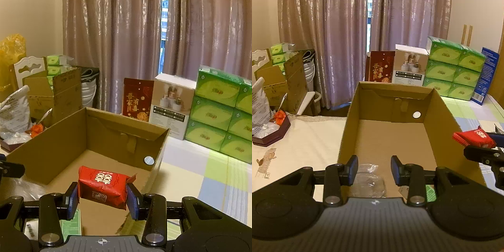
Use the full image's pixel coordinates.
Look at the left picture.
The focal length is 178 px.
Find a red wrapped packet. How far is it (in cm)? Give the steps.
Pixel: (103, 186)
Opposite edges: (101, 203), (107, 171)
Span in the image = √((107 − 101)² + (203 − 171)²) = 33 px
Real span ≈ 2.6 cm
Distance from the camera = focal length × real span / span in the image = 178 × 2.6 / 33 = 14.0 cm
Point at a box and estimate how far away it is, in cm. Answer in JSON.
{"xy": [55, 153], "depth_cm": 37.1}
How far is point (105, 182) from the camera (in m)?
0.131
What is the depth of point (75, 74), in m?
1.217
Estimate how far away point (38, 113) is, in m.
1.119
